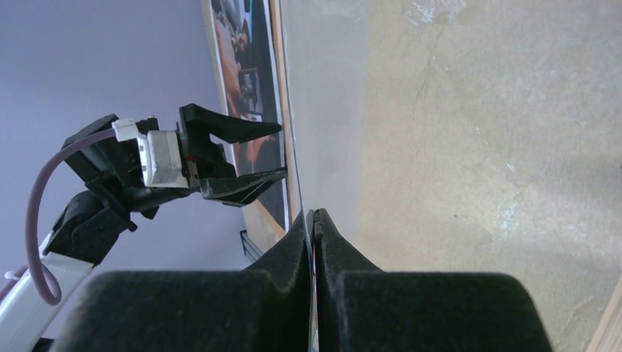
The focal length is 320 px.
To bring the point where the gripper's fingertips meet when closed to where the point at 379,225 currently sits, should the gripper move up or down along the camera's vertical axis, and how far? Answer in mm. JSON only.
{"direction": "down", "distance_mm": 25}

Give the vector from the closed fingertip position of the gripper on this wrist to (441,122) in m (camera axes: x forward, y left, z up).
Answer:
(0.053, -0.082, 0.053)

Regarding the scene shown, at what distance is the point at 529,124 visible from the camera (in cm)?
15.7

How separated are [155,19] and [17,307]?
0.585 meters

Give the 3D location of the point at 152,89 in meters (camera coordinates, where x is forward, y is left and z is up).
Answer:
(0.697, 0.361, 0.202)

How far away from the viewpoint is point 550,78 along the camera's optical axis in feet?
0.472

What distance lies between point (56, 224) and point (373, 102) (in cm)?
39.2

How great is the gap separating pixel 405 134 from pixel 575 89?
10.8 cm

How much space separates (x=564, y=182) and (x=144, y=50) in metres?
0.773

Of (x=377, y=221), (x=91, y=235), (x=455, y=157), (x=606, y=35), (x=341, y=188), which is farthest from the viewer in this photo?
(x=91, y=235)

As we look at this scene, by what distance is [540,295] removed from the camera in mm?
173

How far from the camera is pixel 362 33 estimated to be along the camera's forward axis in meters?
0.247

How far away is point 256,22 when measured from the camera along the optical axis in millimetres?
418

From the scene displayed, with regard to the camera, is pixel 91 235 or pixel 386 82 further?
pixel 91 235

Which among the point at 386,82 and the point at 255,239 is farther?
the point at 255,239

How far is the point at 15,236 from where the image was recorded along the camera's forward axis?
0.626m

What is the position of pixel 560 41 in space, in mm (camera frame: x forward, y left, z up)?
(137, -106, 61)

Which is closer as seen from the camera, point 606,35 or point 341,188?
point 606,35

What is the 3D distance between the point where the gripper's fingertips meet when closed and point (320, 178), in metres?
0.222

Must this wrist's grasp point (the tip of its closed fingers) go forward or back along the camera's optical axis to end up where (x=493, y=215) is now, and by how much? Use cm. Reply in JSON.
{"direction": "forward", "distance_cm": 3.7}

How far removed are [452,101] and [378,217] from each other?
129 mm

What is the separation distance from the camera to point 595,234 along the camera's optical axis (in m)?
0.143

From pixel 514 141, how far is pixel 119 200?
39.2 cm

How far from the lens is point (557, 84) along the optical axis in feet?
0.467

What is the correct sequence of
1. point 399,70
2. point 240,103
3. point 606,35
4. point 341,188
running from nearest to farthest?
1. point 606,35
2. point 399,70
3. point 341,188
4. point 240,103

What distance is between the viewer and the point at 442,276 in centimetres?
3.4

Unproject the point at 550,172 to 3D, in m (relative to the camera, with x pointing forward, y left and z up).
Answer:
(0.154, -0.114, 0.004)
